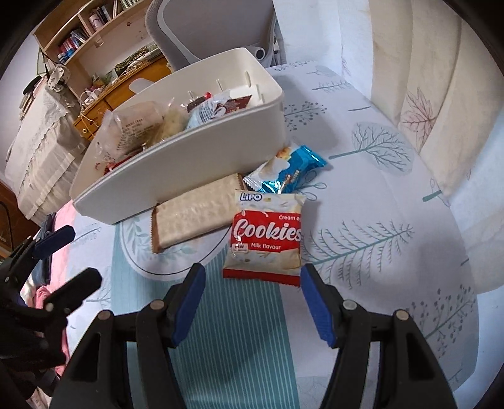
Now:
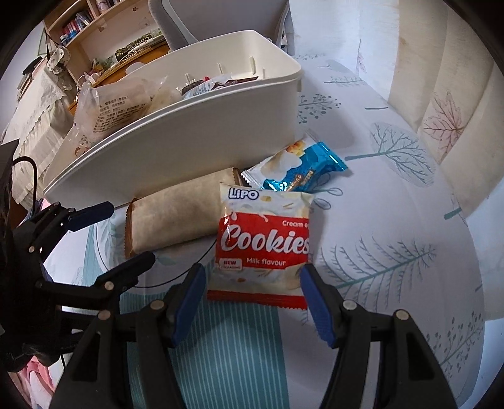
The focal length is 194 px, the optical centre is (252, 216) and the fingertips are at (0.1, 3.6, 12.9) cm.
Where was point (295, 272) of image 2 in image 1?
[289, 255]
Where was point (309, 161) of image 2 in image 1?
[295, 162]
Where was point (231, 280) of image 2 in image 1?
[240, 260]
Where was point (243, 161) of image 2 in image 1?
[244, 167]
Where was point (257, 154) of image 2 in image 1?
[255, 160]
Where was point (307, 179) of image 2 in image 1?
[295, 177]
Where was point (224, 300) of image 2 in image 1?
[236, 277]
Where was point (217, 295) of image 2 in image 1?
[230, 273]
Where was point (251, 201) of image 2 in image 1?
[256, 202]
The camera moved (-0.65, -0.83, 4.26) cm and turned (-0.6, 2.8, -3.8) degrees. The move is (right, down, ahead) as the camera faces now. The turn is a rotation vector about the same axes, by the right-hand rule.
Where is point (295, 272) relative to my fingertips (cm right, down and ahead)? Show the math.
In image 1: (289, 255)
Lens distortion: too large to triangulate
Depth by eye: about 11.9 cm
Right of the camera: about 2.7 cm
Down from the camera: about 3.6 cm
Offset = (right, down, depth) - fingertips = (2.7, 3.6, 11.9) - (0.1, 3.6, 12.9) = (2.6, 0.0, -1.0) cm
Between the fingers? maybe
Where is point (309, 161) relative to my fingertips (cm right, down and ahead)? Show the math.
In image 1: (295, 162)
Lens distortion: small
Corrected for the turn = (295, 162) rotated by (0.6, -2.8, 3.8) degrees = (289, 163)
Shift in x = 289 - 309 = -20 px
Pixels from centre = 289 - 252 = 37 px
Depth = (focal length * move right - pixels from centre * move ahead) / shift = (194 * (-0.65) - 37 * 4.26) / (-20) = (-126.1 - 157.62) / (-20) = -283.72 / (-20) = 14.2 cm
Right of the camera: about 4.4 cm
Down from the camera: about -4.3 cm
Offset = (right, down, depth) - fingertips = (4.4, -4.3, 14.2) - (0.1, 3.6, 12.9) = (4.3, -7.9, 1.3) cm
Between the fingers? no
